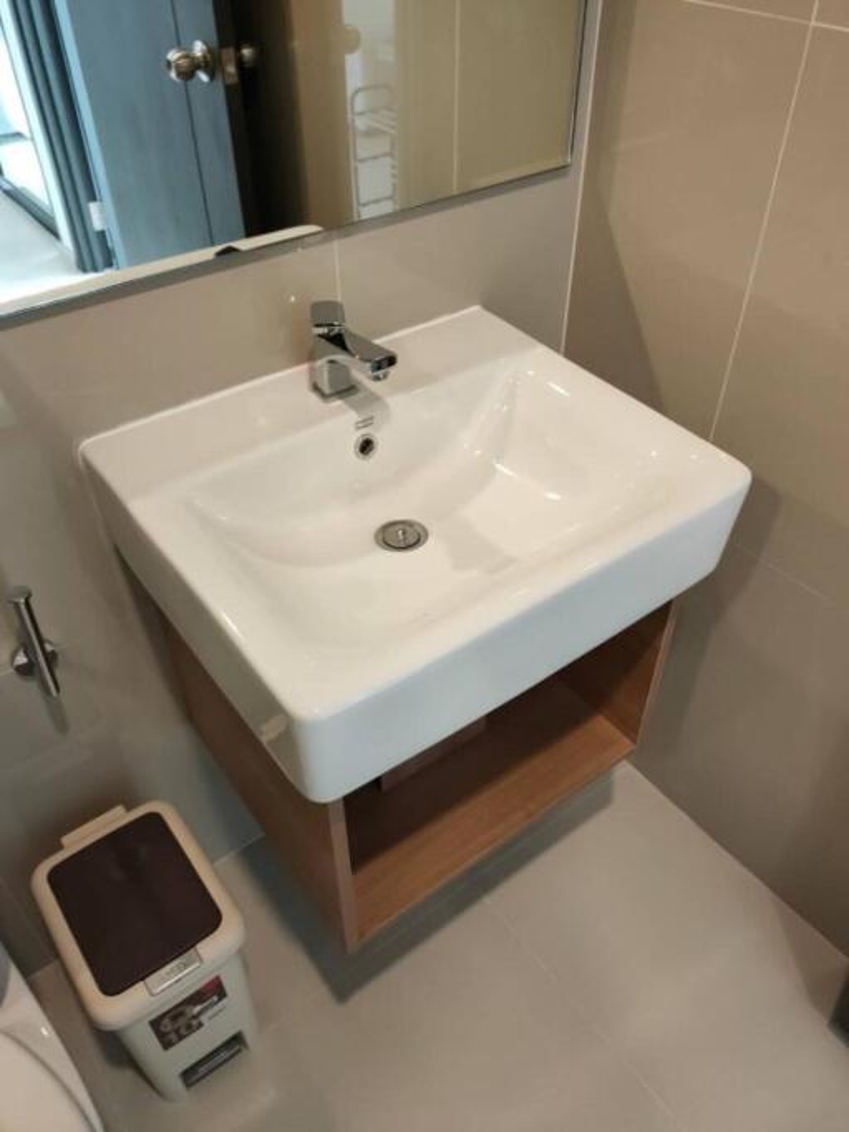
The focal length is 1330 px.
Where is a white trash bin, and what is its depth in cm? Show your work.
Pixel: (150, 942)
Endpoints: (97, 819), (206, 1074)
Span in pixels = √((206 - 97)² + (1074 - 819)²) = 277 px
Real span ≈ 31.3 cm
Distance from the camera = focal length · real span / span in pixels = 1330 · 31.3 / 277 = 150.3 cm
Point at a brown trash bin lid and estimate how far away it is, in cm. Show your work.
Pixel: (133, 902)
Endpoints: (130, 986), (136, 817)
Span in pixels = √((136 - 130)² + (986 - 817)²) = 169 px
Real span ≈ 19.1 cm
Distance from the camera = focal length · real span / span in pixels = 1330 · 19.1 / 169 = 150.3 cm
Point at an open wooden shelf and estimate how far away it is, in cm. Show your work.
Pixel: (440, 786)
Endpoints: (266, 831), (644, 711)
Span in pixels = √((644 - 266)² + (831 - 711)²) = 397 px
Real span ≈ 45.6 cm
Distance from the camera = focal length · real span / span in pixels = 1330 · 45.6 / 397 = 152.8 cm
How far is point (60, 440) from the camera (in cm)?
133.1
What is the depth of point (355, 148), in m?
1.386
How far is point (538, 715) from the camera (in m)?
1.628
